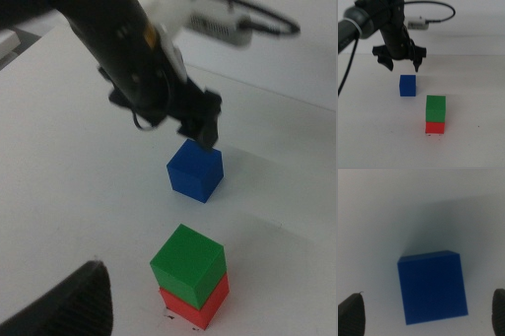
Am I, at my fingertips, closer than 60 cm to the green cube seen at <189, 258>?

Yes

